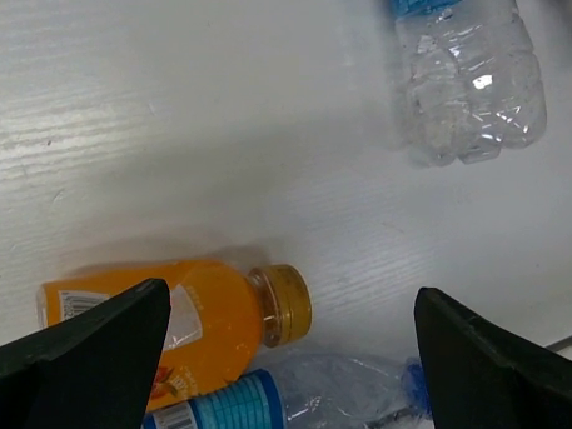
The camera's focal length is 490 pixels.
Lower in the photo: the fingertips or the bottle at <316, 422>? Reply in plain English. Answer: The bottle at <316, 422> is lower in the photo.
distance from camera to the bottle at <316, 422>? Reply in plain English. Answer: 275 mm or so.
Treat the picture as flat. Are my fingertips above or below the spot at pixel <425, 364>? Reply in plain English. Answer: The fingertips appear above the spot at pixel <425, 364> in the picture.
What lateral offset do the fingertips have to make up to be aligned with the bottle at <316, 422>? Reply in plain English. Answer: Best guess: 10 mm right.
